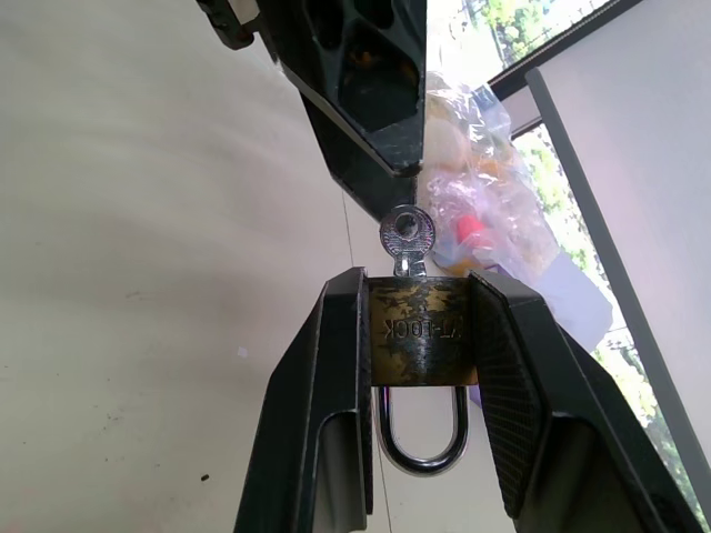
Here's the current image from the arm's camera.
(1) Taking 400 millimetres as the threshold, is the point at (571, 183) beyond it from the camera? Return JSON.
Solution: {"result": true}
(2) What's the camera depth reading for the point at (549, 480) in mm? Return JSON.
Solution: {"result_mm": 62}
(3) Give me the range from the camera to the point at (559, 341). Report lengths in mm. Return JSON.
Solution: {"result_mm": 67}
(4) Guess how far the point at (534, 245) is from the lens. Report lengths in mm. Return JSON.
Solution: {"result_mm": 467}
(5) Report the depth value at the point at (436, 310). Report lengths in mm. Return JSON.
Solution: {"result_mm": 95}
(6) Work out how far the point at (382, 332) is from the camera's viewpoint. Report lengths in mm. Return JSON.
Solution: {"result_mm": 95}
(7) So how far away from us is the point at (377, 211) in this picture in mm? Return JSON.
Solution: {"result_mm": 124}
